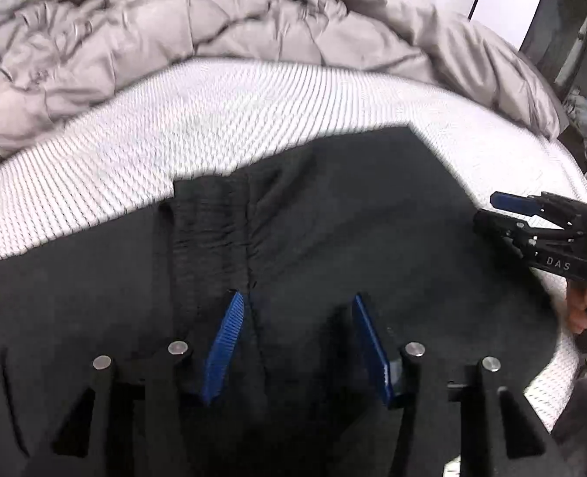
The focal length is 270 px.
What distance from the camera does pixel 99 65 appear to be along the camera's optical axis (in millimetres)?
273

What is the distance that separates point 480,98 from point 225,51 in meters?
0.537

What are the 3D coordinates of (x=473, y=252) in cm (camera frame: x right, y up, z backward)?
(16.0, -1.3, -20.2)

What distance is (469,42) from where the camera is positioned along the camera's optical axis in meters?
0.363

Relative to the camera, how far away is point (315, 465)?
0.312ft

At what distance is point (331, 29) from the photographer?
381 millimetres

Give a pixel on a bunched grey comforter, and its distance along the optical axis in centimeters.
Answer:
(131, 41), 29.6 centimeters

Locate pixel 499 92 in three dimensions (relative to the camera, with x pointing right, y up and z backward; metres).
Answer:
(0.456, 0.322, -0.398)

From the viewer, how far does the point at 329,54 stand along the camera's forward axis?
1.264ft

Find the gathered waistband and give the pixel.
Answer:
[210, 224]

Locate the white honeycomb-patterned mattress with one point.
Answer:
(175, 137)

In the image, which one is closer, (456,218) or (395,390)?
(395,390)

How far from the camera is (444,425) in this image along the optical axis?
1.79 inches

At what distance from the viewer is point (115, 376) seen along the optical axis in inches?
2.37

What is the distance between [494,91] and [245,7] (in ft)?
1.777

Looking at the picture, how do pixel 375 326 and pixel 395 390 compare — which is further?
pixel 375 326

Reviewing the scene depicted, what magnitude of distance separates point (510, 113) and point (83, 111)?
2.730 ft

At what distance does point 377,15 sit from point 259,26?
0.246 meters

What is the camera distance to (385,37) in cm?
39.8

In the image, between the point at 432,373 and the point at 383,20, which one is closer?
the point at 432,373
